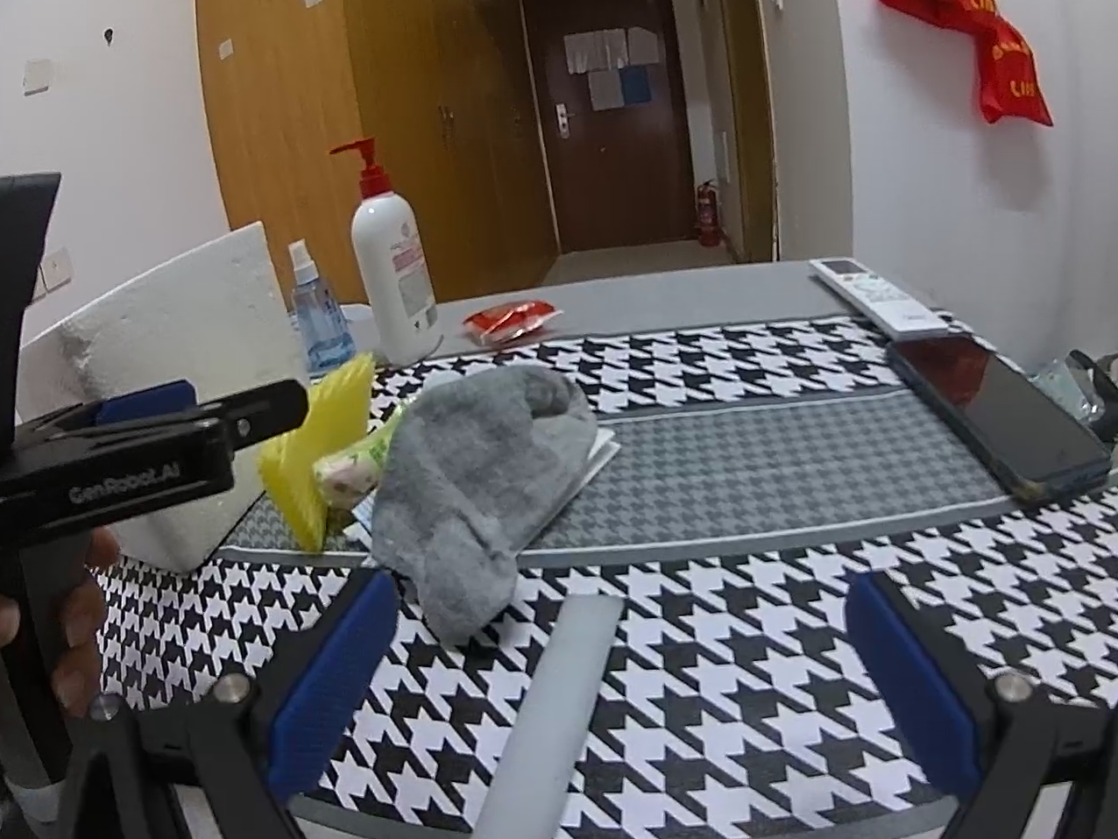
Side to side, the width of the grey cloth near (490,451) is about 74 mm.
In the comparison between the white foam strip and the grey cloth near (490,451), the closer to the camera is the white foam strip.
